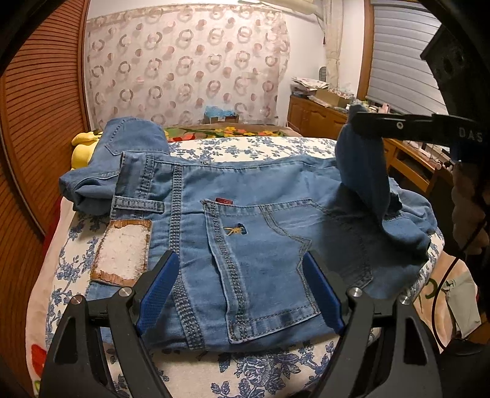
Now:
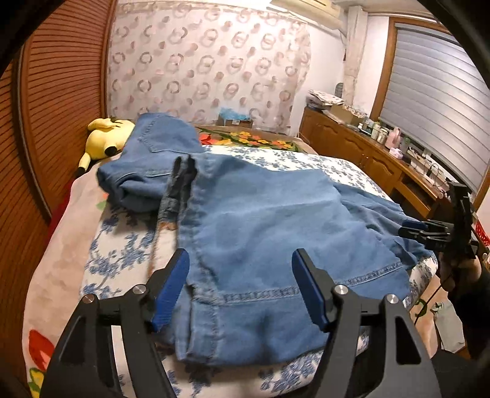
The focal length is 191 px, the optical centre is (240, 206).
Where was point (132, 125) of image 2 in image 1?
hidden
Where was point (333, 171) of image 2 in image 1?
[316, 151]
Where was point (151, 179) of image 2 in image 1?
[106, 181]
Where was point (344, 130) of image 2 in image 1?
[331, 113]
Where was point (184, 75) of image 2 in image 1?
[164, 79]
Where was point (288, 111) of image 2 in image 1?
[273, 102]
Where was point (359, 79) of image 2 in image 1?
[341, 61]
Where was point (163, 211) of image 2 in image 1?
[112, 210]
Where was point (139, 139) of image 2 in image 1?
[104, 145]
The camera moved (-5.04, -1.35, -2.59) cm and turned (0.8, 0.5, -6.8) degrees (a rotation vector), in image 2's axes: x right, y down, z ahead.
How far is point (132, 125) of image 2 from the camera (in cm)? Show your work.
Match in image 1: hidden, so can't triangulate
Estimated depth ≈ 86.3 cm
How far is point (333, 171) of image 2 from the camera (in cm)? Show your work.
Match in image 1: (316, 151)
Lens distortion: too large to triangulate
Estimated depth ≈ 44.9 cm
